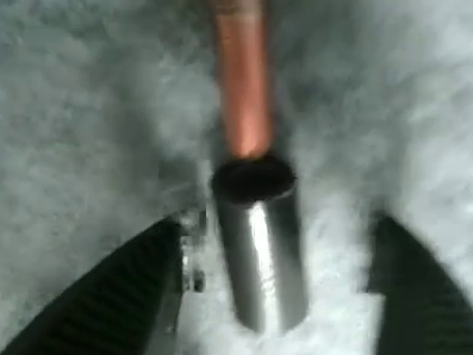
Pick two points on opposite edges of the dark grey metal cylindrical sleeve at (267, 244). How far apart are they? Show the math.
Real size ≈ 1.7 cm
Endpoints: (224, 252), (301, 239)
Size in pixels = √((301 - 224)² + (252 - 239)²) = 78 px
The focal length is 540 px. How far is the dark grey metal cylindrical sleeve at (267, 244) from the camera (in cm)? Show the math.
Depth = focal length · real size / size in pixels = 540 · 1.7 / 78 = 11.8 cm
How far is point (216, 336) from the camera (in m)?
0.137
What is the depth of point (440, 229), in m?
0.120
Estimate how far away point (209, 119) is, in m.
0.109
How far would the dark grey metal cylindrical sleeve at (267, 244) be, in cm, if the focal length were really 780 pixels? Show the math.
Depth = focal length · real size / size in pixels = 780 · 1.7 / 78 = 17.0 cm
